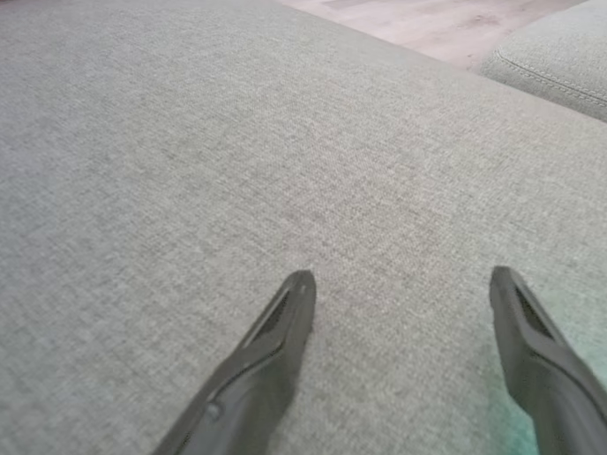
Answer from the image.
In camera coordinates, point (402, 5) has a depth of 69 in.
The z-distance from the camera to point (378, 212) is 5 in.
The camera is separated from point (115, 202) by 5 in.
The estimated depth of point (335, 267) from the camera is 5 in.
